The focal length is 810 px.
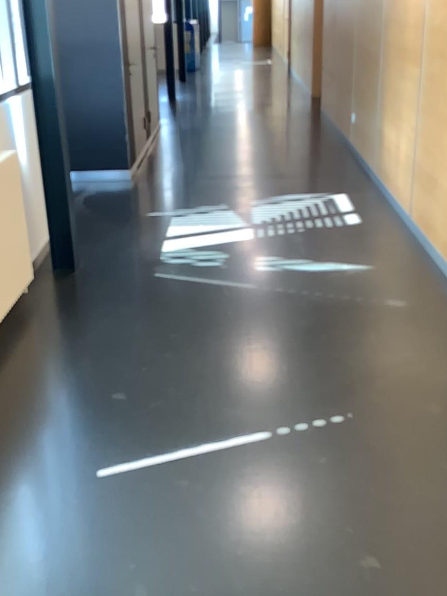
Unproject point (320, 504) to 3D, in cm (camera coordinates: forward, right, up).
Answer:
(269, 32, -69)

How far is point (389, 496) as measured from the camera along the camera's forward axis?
2.72m

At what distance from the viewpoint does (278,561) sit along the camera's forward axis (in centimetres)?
241

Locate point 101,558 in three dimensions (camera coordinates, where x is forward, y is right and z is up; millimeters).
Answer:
(2432, -375, -798)

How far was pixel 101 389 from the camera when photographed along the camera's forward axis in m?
3.53

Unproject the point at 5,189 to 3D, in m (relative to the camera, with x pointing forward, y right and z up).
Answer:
(4.29, -1.16, 0.58)

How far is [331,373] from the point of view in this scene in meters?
3.63

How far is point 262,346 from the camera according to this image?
3.94 m

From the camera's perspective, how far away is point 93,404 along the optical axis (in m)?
3.40

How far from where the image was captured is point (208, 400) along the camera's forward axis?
3418 mm

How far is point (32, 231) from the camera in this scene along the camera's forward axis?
190 inches

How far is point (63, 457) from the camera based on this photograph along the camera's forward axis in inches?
118
